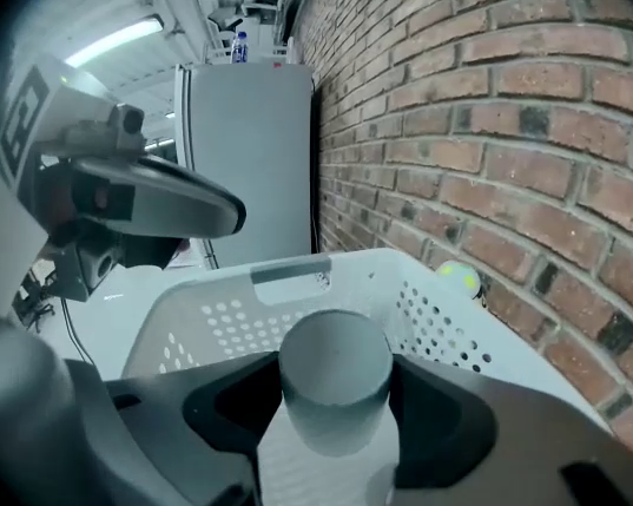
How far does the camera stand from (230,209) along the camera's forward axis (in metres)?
0.099

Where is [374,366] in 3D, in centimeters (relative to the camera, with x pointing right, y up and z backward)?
(2.4, -4.8, -6.4)

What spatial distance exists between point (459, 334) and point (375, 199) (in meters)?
0.392

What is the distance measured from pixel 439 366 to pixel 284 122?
87.3 centimetres

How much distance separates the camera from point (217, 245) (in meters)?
0.808

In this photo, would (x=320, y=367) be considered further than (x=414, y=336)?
No

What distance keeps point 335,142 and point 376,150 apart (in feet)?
0.965

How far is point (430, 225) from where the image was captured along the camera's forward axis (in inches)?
11.12

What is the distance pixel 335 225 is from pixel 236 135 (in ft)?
1.819

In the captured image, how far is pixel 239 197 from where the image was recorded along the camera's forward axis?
2.468 ft

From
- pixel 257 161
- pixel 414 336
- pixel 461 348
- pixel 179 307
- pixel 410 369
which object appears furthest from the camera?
pixel 257 161

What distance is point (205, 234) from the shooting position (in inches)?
3.75

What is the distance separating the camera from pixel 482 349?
93mm

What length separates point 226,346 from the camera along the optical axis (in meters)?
0.177

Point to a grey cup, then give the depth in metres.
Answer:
(334,375), 0.063 metres

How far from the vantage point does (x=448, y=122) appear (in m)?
0.205

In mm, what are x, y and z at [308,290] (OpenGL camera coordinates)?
(-23, -100, -470)

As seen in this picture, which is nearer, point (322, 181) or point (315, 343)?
point (315, 343)
